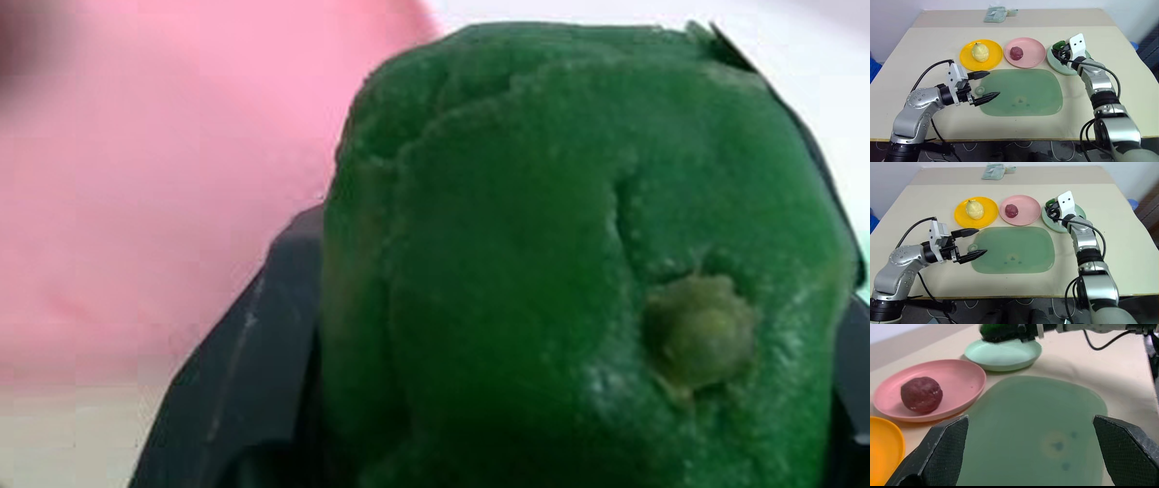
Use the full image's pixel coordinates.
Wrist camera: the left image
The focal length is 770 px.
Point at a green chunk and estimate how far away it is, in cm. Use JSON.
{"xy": [583, 324], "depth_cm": 5.5}
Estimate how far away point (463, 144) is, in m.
0.061
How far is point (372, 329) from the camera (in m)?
0.061
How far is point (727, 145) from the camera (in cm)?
6.0
